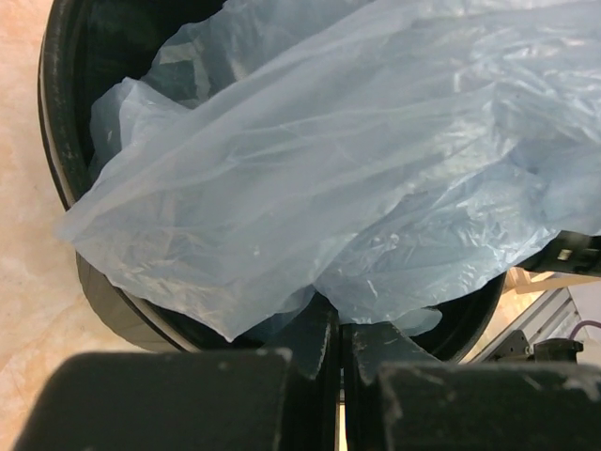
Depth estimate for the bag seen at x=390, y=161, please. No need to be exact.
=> 10 centimetres
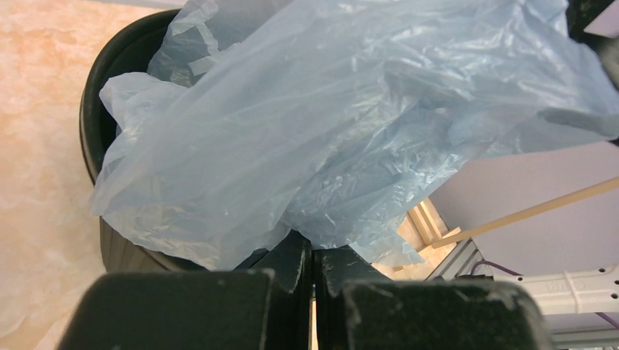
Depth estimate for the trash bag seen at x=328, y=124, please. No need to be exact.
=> 11 centimetres
